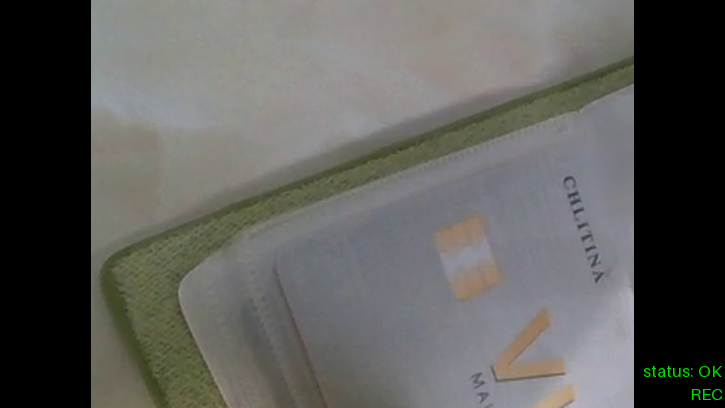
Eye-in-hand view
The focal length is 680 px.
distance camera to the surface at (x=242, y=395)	9.2 centimeters
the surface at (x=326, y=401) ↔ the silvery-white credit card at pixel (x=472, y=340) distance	2.4 centimeters
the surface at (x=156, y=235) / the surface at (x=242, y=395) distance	2.4 centimeters
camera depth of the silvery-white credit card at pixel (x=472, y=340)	10.2 centimeters
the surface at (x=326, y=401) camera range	9.4 centimeters
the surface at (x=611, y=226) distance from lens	11.4 centimeters
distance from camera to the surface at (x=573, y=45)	12.8 centimeters
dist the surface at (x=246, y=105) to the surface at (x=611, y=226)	6.4 centimeters
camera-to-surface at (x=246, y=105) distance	10.0 centimeters
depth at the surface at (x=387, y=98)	11.0 centimeters
